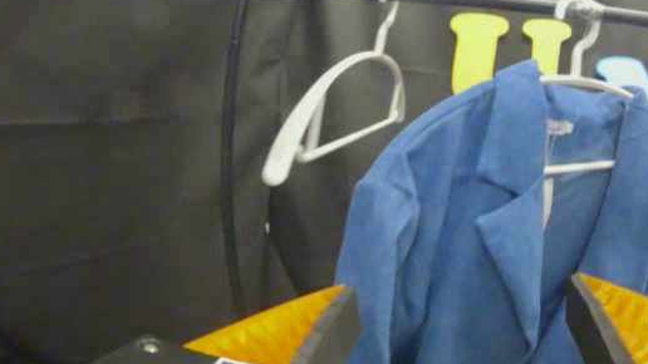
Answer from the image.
(1) From the viewpoint of this shot, is the black rail at x=549, y=5 under 0.48 meters away? Write 1 for yes and 0 for no.
Solution: 1
(2) which one closer to camera, point x=421, y=136 or point x=217, y=16?
Solution: Point x=421, y=136.
(3) How far away from the viewer does the blue jacket at x=476, y=250 sit?
Solution: Roughly 0.363 meters.
